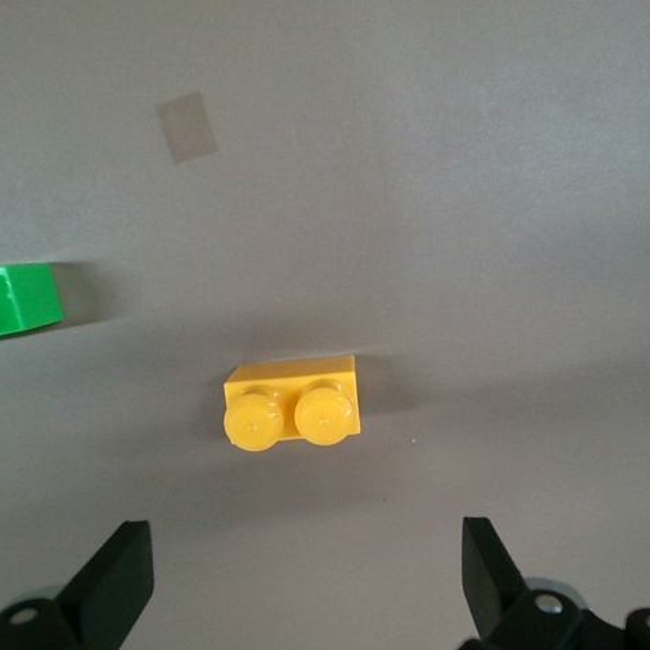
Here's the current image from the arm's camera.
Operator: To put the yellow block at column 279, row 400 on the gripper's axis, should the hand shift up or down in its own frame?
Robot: up
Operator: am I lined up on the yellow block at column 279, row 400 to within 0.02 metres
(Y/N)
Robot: N
